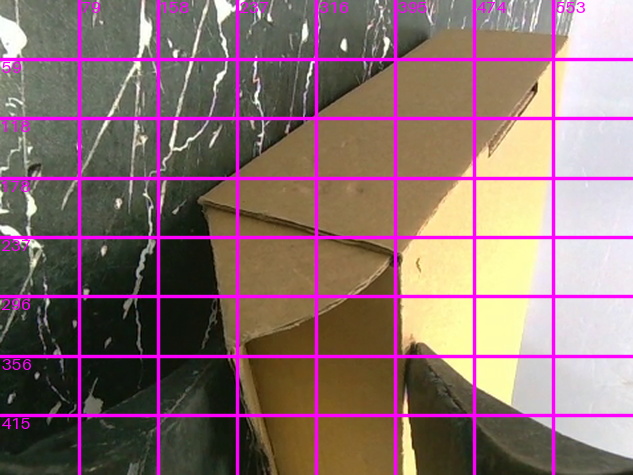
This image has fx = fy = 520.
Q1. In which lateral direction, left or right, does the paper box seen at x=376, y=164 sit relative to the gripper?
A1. right

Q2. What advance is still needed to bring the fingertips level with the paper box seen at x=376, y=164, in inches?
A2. 1.5 in

